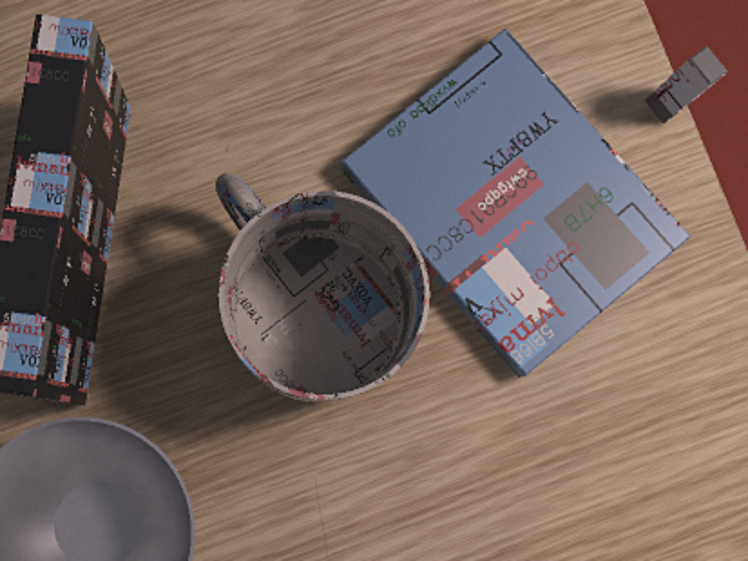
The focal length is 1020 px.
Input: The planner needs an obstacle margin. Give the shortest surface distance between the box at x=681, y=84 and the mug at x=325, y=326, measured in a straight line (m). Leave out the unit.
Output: 0.146
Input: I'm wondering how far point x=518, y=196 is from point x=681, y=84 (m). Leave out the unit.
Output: 0.084
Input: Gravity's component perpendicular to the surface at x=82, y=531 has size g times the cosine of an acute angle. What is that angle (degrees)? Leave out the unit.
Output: 0
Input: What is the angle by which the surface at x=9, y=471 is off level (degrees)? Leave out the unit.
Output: 66
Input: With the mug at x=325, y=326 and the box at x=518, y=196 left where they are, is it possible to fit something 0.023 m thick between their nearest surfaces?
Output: No.
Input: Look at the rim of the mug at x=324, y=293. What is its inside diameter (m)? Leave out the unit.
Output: 0.079
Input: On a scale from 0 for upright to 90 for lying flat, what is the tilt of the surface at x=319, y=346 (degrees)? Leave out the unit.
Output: 90
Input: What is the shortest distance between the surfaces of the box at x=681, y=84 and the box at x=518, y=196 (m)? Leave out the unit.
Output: 0.033
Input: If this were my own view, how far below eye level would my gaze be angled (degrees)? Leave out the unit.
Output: 79
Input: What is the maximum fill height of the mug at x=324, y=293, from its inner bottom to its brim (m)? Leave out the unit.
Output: 0.072
